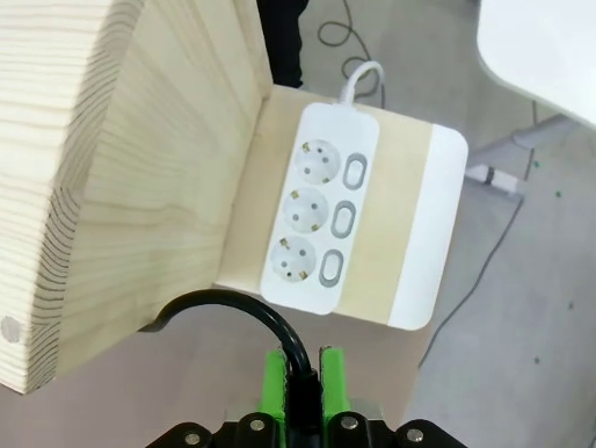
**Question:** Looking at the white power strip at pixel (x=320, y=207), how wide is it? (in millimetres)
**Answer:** 67 millimetres

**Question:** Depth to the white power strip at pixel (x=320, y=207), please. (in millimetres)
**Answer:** 348 millimetres

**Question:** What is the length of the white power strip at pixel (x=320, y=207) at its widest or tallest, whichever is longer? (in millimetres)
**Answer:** 181 millimetres

